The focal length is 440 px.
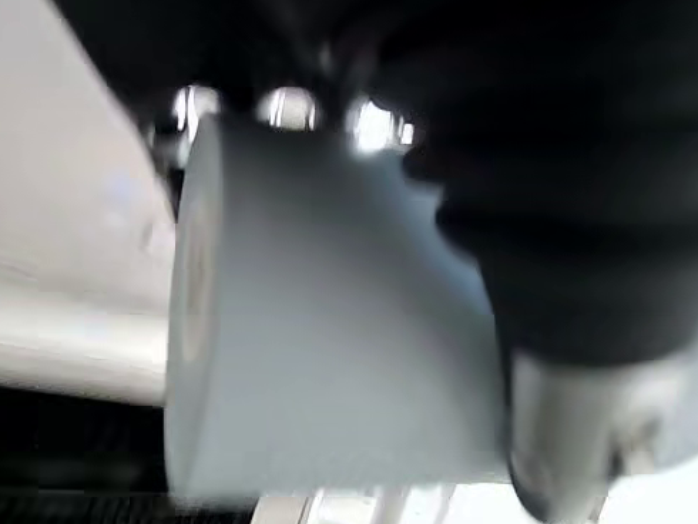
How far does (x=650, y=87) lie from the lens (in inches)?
1.89

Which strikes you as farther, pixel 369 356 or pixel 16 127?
pixel 16 127

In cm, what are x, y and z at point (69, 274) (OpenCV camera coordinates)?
(-63.6, 2.8, 98.5)

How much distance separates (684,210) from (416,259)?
0.040m

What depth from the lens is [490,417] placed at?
8.1cm

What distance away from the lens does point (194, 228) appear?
0.303ft

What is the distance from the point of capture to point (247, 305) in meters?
0.072

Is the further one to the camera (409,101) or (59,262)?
(59,262)

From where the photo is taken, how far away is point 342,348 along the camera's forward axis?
7.5 centimetres

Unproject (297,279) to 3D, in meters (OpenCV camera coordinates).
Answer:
(-0.009, 0.003, 0.074)

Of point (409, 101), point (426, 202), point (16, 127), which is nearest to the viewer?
point (409, 101)

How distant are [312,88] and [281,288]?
4.3 cm

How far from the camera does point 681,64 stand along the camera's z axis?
1.83 inches

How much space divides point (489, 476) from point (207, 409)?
54 mm

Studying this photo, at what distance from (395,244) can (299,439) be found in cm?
3.9

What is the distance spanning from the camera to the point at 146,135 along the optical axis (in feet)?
0.348

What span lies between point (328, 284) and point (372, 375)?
0.058 feet

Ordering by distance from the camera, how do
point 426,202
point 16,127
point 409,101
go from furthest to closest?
point 16,127, point 426,202, point 409,101

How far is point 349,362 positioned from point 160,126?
2.62 inches

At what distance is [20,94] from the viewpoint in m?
0.919

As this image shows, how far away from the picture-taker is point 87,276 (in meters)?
1.005

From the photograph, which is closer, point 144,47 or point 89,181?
point 144,47

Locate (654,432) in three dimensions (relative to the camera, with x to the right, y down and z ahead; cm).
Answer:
(4.8, 2.7, 7.0)
